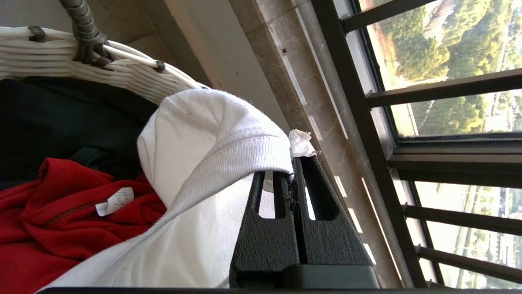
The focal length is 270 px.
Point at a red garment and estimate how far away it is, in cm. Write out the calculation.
Position in the image: (61, 212)
Edges: (39, 172), (87, 258)
Apparent span = √((87 - 39)² + (258 - 172)²) = 98 px
Real span ≈ 6.1 cm
Distance = focal length · real span / apparent span = 270 · 6.1 / 98 = 16.8 cm
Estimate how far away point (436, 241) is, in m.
0.575
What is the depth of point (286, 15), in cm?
36.5
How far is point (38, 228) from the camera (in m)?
0.158
